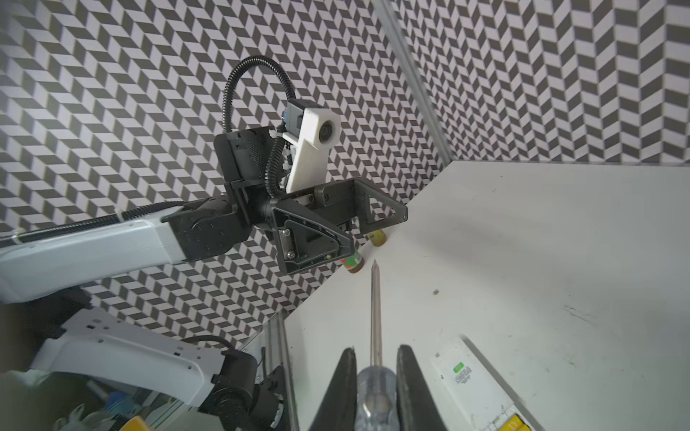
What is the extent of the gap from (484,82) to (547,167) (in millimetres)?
227

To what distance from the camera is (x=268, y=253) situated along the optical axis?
0.694 meters

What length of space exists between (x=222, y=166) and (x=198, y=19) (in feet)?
1.590

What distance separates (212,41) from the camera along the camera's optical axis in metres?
0.532

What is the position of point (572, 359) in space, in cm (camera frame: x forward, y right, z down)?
(27.3, 23.4, 14.3)

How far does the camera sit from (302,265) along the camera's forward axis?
239 millimetres

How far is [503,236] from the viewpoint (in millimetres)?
458

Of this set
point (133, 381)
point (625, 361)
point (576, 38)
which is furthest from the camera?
point (576, 38)

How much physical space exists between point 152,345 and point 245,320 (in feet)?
1.357

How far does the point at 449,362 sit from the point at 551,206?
0.333 m

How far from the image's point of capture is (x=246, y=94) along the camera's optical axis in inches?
23.04

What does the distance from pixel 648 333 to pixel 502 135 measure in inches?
18.53

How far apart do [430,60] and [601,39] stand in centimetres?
36.4

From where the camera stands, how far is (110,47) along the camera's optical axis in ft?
1.556

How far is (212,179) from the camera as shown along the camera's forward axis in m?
0.595

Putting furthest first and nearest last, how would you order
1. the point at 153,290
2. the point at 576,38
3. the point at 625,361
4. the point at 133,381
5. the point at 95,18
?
the point at 153,290 → the point at 95,18 → the point at 576,38 → the point at 133,381 → the point at 625,361

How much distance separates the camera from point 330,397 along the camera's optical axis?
6.6cm

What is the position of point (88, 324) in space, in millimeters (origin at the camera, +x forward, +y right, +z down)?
(295, -344, 112)

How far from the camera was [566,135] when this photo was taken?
1.567 ft

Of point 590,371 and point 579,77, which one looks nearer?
point 590,371

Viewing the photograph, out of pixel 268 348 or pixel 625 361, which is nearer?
pixel 625 361

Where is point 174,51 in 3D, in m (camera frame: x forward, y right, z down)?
(0.512, -0.412, -0.351)
